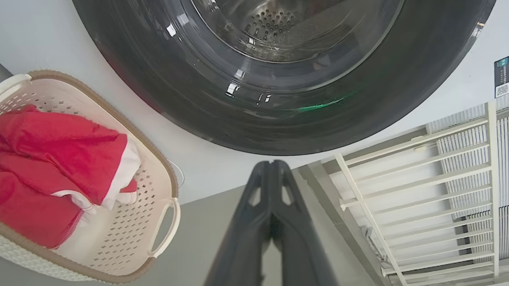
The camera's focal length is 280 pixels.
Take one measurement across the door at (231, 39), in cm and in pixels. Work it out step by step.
Real span ≈ 48.2 cm
Edges: (92, 39), (475, 39)
Span in pixels = 475 − 92 = 383 px
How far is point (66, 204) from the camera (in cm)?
39.3
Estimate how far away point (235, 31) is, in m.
0.425
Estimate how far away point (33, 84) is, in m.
0.374
